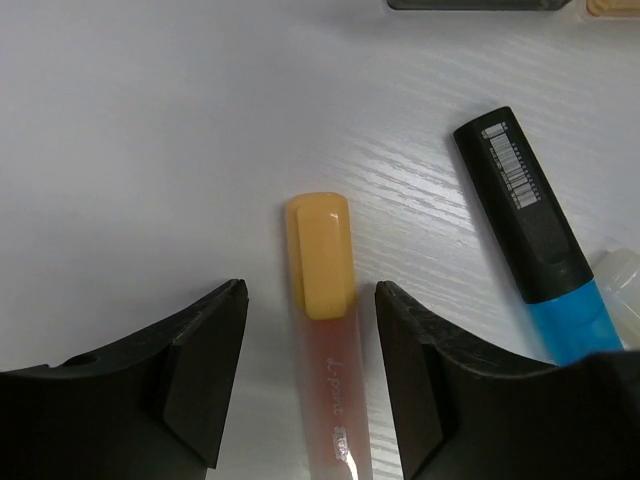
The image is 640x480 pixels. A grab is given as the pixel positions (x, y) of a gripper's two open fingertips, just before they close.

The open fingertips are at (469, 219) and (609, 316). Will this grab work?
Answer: No

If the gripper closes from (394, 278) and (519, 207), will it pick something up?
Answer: No

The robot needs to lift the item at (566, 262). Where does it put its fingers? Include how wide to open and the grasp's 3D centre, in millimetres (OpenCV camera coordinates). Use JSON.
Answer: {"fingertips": [[474, 262], [579, 212]], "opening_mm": 48, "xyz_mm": [80, -3, 153]}

